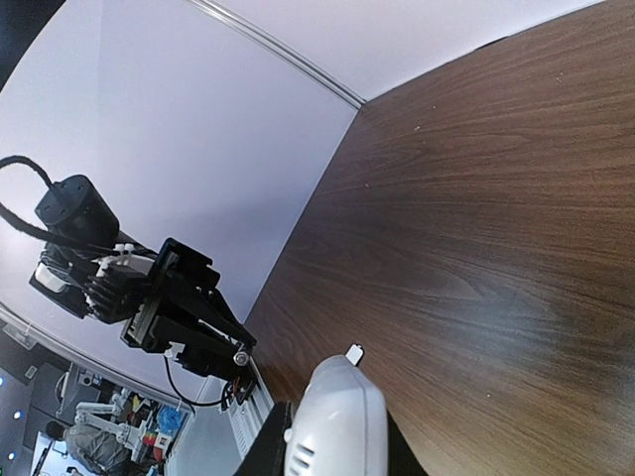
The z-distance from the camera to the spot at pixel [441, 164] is 44.6cm.
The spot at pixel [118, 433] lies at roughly 109.9cm from the camera.
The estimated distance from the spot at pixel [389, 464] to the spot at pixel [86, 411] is 159.4cm.
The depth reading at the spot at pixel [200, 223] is 82.2cm.
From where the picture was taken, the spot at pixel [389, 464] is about 5.9cm away.
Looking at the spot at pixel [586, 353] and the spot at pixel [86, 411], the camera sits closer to the spot at pixel [586, 353].
